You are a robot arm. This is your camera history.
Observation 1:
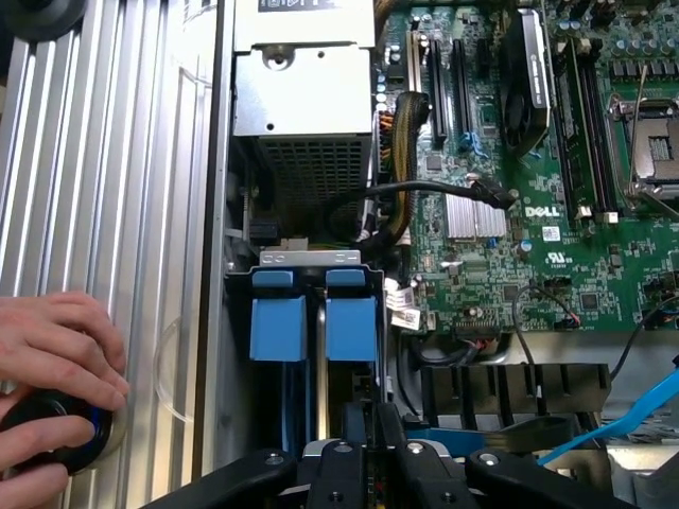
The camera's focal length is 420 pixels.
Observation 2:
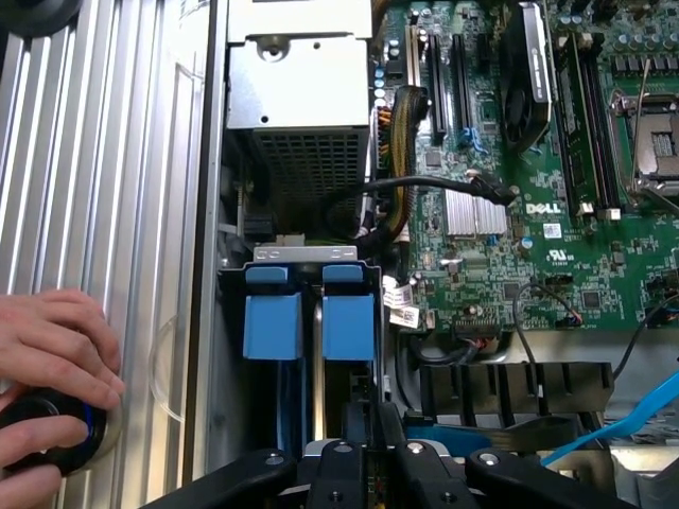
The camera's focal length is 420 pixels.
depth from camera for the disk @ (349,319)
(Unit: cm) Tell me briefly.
Estimated at 17.3 cm.
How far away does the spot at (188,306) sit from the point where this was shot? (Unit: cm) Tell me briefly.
Looks like 34.0 cm.
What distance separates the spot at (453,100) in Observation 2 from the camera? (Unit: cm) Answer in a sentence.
Its depth is about 34.4 cm.
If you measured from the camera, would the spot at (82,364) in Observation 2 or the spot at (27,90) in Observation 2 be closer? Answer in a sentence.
That would be the spot at (82,364) in Observation 2.
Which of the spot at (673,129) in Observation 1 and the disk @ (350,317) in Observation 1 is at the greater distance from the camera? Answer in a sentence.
The spot at (673,129) in Observation 1, it's more distant.
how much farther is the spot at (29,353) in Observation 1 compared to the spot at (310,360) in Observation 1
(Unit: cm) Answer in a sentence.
That's about 7.7 cm.
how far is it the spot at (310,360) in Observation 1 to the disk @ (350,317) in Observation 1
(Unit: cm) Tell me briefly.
Roughly 2.9 cm.
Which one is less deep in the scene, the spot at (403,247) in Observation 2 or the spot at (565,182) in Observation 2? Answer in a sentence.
I'd say the spot at (403,247) in Observation 2.
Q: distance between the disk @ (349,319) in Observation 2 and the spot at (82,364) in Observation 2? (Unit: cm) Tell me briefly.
Roughly 22.0 cm.
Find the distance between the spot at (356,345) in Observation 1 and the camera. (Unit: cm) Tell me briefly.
Approximately 17.6 cm.
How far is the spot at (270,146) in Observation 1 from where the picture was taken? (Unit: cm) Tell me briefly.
19.7 cm or so.
